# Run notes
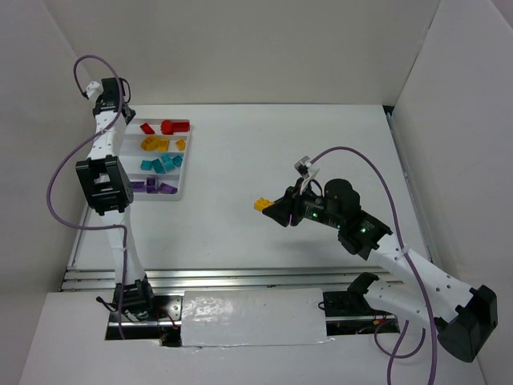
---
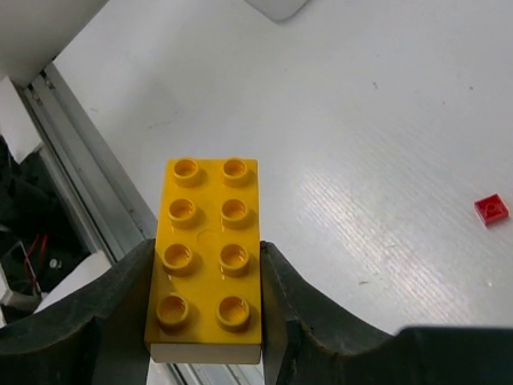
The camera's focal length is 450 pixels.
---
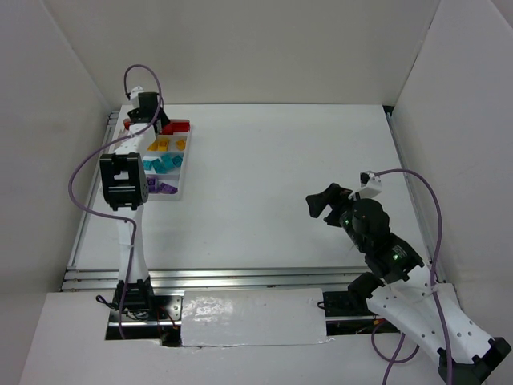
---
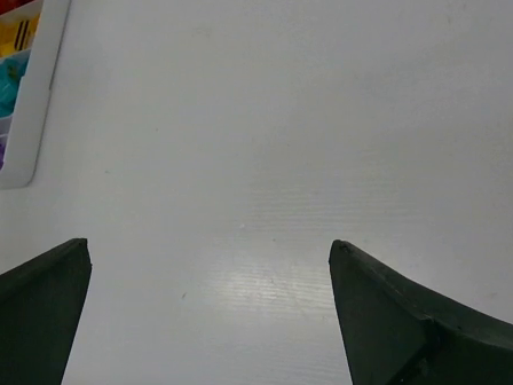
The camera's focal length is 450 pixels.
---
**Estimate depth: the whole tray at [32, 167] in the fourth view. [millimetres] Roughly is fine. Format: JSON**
{"value_mm": 549}

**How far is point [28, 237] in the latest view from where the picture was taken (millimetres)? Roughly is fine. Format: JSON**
{"value_mm": 528}

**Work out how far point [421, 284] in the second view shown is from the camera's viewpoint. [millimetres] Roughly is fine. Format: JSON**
{"value_mm": 332}

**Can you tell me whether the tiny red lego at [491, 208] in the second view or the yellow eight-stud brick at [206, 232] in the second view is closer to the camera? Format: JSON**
{"value": "yellow eight-stud brick"}

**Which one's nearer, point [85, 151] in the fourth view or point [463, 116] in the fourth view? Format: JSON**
{"value": "point [463, 116] in the fourth view"}

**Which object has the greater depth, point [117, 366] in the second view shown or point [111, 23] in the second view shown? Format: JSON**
{"value": "point [111, 23] in the second view shown"}

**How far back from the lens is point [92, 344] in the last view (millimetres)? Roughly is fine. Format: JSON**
{"value_mm": 437}

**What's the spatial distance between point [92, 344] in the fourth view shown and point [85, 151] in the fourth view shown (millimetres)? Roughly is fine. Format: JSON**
{"value_mm": 219}

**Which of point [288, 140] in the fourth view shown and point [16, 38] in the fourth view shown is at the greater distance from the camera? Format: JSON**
{"value": "point [16, 38] in the fourth view shown"}

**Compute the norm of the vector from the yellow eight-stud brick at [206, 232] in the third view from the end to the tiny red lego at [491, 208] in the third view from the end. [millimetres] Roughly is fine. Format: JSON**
{"value_mm": 262}

